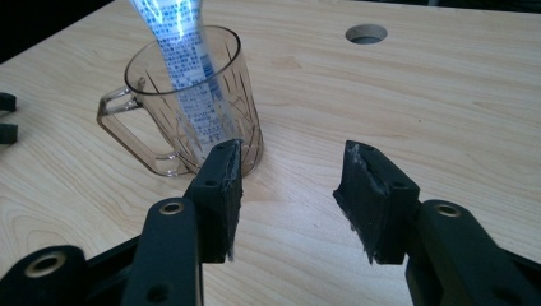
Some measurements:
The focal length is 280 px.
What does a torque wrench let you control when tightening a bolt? How much turning force is applied
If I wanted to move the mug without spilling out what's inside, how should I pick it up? Lift it gently by its handle and keep it level.
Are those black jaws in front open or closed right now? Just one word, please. Open
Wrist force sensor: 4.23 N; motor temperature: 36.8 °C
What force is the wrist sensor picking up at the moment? The wrist force sensor reads 4.23 N.
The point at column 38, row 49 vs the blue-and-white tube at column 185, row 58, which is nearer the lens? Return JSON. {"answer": "blue-and-white tube at column 185, row 58"}
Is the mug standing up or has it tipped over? The mug is standing upright on the table.
